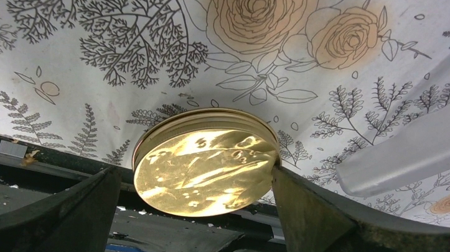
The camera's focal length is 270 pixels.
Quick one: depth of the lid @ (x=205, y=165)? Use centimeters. 13.6 cm
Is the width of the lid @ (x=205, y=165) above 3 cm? yes
